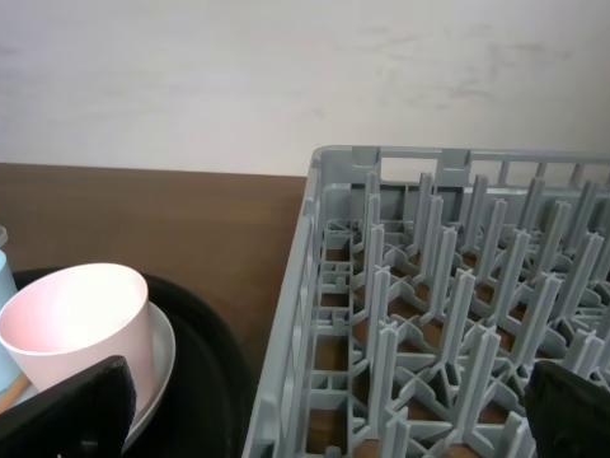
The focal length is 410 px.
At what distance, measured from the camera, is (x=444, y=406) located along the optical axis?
26.1 cm

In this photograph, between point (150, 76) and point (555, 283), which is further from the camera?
point (150, 76)

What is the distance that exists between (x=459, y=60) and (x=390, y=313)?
1.194 ft

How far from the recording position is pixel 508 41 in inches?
19.84

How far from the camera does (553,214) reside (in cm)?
34.9

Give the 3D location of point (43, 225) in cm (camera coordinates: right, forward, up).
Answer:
(-31.5, 51.5, 0.4)

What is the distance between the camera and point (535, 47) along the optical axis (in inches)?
19.81

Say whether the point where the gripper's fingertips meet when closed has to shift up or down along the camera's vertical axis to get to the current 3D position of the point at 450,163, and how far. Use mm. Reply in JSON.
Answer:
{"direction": "up", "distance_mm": 104}

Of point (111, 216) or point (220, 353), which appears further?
point (111, 216)

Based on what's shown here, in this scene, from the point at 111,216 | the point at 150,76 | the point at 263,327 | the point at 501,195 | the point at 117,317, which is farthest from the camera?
the point at 150,76

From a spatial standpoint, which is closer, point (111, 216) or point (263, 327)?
point (263, 327)

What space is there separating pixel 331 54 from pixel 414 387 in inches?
17.20

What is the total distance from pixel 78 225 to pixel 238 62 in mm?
294

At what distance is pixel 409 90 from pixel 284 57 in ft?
0.576

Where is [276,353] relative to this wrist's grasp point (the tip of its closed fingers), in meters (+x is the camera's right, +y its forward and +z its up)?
(-0.018, 0.099, -0.023)

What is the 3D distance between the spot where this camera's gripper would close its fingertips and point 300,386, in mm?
153

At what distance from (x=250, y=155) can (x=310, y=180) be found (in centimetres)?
28.5

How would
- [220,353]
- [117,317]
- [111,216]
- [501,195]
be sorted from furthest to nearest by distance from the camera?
1. [111,216]
2. [501,195]
3. [220,353]
4. [117,317]

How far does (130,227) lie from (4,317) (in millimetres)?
283

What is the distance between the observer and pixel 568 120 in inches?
21.16

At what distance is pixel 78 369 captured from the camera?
220 mm

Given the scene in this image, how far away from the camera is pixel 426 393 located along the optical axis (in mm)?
265

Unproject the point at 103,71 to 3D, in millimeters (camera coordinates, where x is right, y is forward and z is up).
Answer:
(-285, 599, 223)

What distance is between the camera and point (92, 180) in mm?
631

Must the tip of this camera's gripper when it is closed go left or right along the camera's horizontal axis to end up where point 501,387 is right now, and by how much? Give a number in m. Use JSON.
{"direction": "right", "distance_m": 0.123}

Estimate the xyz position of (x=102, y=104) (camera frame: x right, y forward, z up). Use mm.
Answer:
(-299, 624, 183)

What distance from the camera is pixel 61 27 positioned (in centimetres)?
57.7
